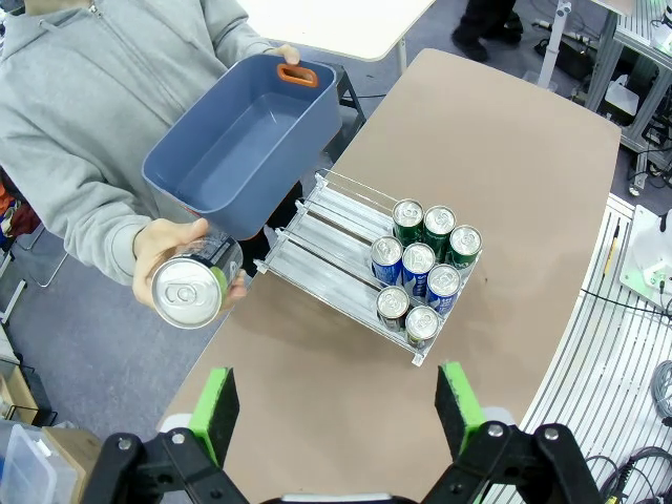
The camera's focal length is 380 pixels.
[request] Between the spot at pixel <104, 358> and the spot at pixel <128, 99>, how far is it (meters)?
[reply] The real-world distance between the spot at pixel <128, 99> and the spot at pixel <104, 358> is approximately 1.73 metres.
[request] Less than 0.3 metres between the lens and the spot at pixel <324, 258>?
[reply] no
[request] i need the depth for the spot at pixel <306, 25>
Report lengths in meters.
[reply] The distance from the camera to the spot at pixel <306, 25> is 1.09 metres.
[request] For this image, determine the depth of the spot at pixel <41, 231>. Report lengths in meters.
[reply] The distance from the camera to the spot at pixel <41, 231> comes out to 2.22 metres.
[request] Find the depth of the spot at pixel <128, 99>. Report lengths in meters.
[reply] The spot at pixel <128, 99> has a depth from the camera of 0.52 metres.
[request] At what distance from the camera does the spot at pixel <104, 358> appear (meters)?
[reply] The spot at pixel <104, 358> appears at a camera distance of 1.73 metres.
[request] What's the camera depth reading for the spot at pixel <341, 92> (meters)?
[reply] The picture puts the spot at pixel <341, 92> at a depth of 1.62 metres.
